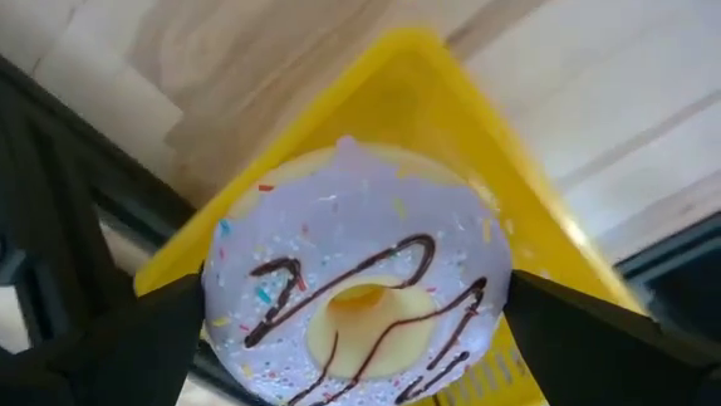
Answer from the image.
find the forward offset of the yellow tray at column 403, row 101 from the fingertips along the gripper's pointing direction
Tell me briefly.
5.5cm or so.
How far must the arm move sideways so the gripper is aligned with the yellow tray at column 403, row 101? Tell me briefly.
Approximately 1.9cm to the right.
Determine how far the end effector tips are from the lavender-frosted donut at column 362, row 224. Tell me briefly.
Around 2.9cm, I'd say.
Work out whether, in its camera frame, the gripper shifts up or down to point straight at the yellow tray at column 403, row 101. Tell me briefly.
Up, in the camera frame.
